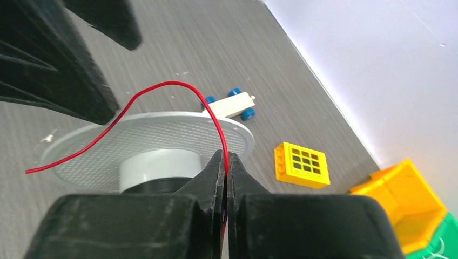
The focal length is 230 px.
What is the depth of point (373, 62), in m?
0.55
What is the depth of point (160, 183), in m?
0.20
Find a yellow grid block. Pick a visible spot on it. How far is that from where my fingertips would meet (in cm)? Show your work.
Where the fingertips would meet: at (225, 156), depth: about 14.9 cm
Yellow grid block: at (301, 165), depth: about 41.4 cm
Forward = object depth - fingertip depth = 41.4 - 14.9 = 26.5 cm
Right of the fingertips: about 12.9 cm
Down from the fingertips: about 4.6 cm
Total distance = sqrt(forward^2 + right^2 + down^2) = sqrt(26.5^2 + 12.9^2 + 4.6^2) = 29.8 cm
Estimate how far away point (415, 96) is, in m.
0.50
